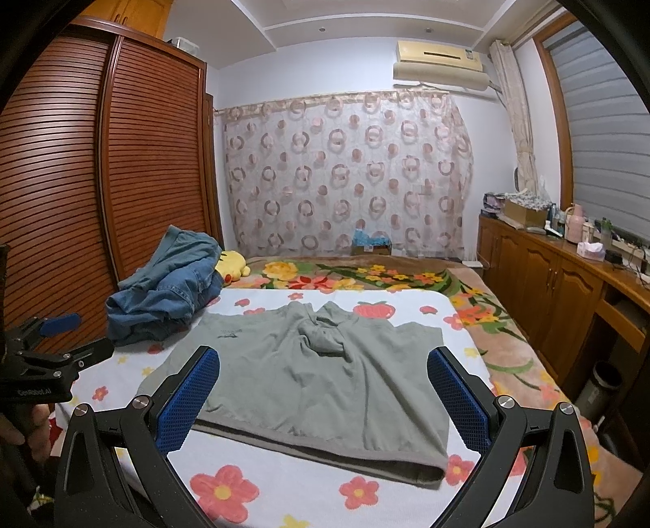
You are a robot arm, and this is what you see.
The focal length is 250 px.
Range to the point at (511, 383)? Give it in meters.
Looks like 0.478 m.
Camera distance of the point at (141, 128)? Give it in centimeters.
It's about 74.6 cm away.
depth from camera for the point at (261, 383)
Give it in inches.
It's roughly 10.5 in from the lens.
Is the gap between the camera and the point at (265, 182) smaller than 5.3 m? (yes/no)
yes
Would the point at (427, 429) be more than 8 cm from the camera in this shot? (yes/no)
yes
